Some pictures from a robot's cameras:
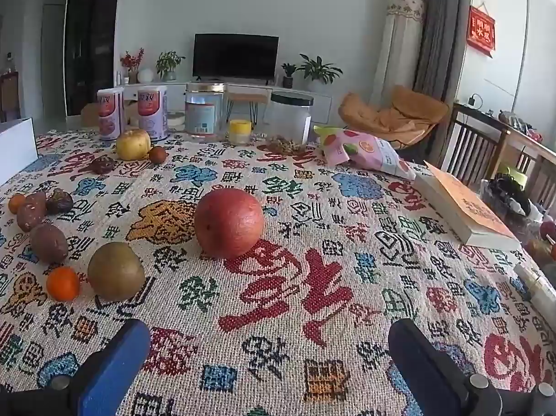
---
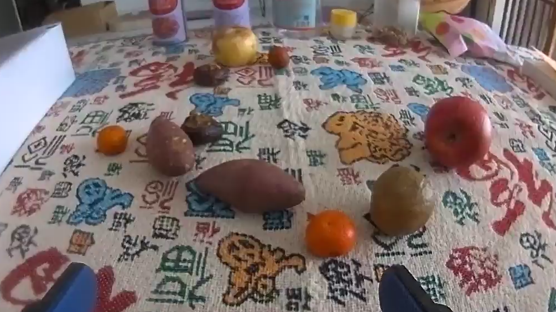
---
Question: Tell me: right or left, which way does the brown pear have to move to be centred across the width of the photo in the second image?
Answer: Left.

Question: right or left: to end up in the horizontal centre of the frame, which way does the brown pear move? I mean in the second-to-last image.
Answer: Right.

